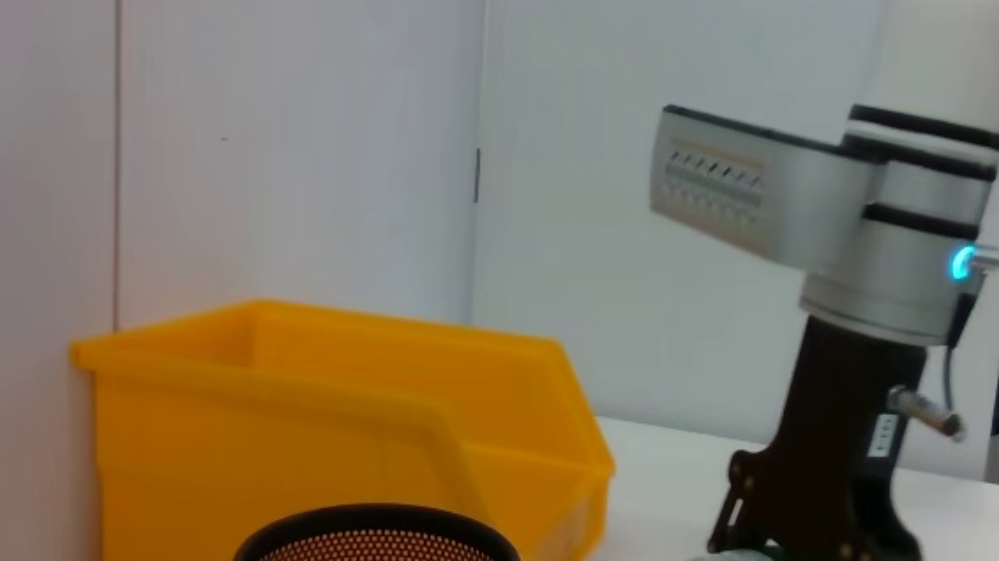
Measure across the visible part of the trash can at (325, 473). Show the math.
Real span ~ 23.7 cm
Edge pixels: (91, 430), (602, 524)
Span in pixels = sqrt((602 - 91)**2 + (524 - 430)**2) = 520 px
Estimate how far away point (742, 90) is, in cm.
77.2
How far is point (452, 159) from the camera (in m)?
0.811
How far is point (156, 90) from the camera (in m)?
0.505
